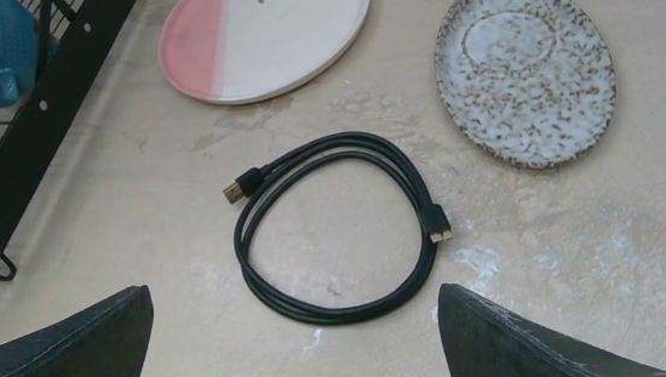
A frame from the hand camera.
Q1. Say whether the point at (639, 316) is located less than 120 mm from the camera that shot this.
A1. no

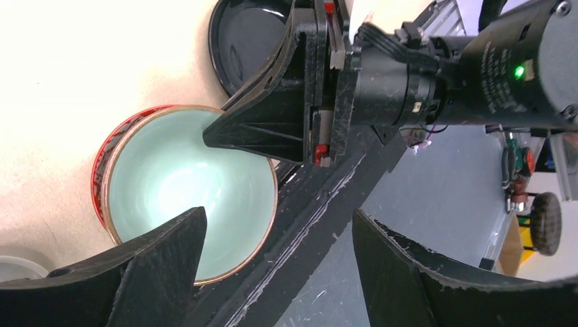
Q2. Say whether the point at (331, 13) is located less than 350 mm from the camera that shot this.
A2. yes

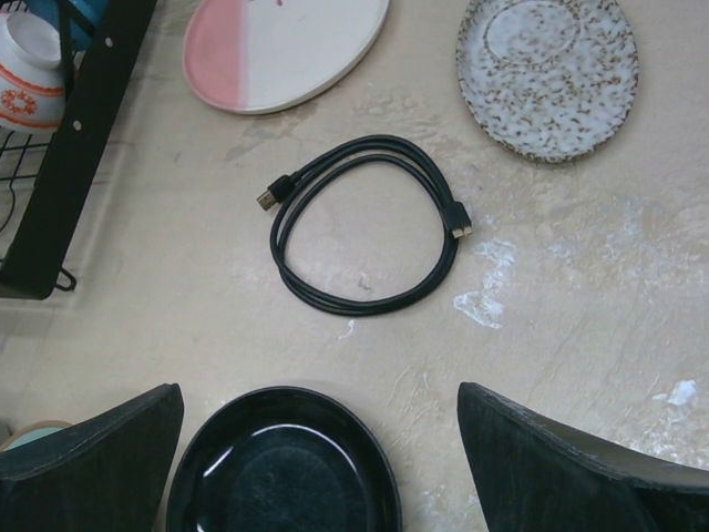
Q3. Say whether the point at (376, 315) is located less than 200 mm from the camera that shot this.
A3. no

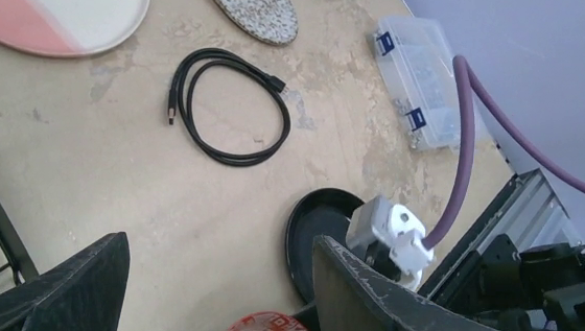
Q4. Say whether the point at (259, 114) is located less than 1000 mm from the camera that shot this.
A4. yes

